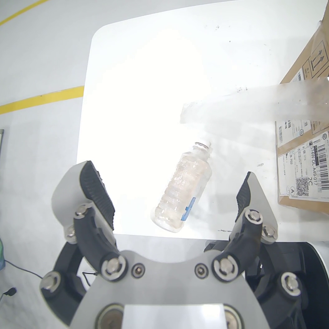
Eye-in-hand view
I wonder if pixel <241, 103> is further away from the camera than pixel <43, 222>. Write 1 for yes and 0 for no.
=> 0
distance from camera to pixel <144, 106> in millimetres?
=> About 368 millimetres.
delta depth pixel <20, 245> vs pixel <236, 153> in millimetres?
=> About 805 millimetres.
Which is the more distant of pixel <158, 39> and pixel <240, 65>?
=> Pixel <158, 39>.
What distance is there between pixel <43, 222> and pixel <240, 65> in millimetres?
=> About 1470 millimetres.
